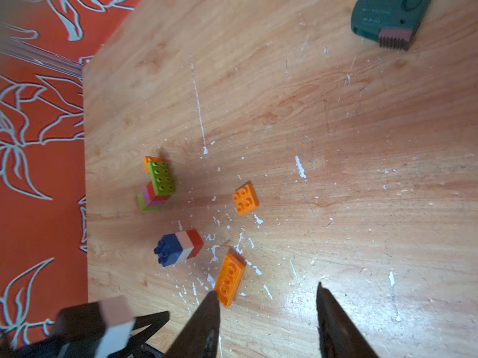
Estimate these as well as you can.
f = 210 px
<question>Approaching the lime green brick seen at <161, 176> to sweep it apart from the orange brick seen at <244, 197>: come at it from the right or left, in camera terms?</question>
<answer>Right</answer>
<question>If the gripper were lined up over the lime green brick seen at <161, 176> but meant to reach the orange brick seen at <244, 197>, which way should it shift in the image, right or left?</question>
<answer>Right</answer>
